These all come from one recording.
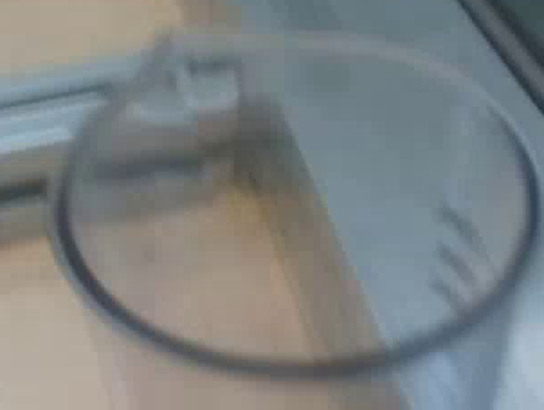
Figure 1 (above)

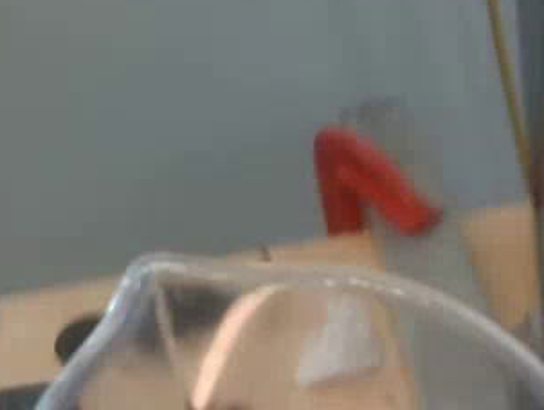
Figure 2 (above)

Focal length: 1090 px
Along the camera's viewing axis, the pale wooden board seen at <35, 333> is 0.726 meters out.
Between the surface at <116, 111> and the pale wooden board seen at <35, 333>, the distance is 0.556 meters.
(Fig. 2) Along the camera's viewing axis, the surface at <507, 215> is 0.742 meters out.
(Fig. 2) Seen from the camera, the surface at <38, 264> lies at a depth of 1.384 meters.
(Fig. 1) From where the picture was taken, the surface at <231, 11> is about 0.260 meters away.
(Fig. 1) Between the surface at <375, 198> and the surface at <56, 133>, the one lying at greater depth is the surface at <56, 133>.
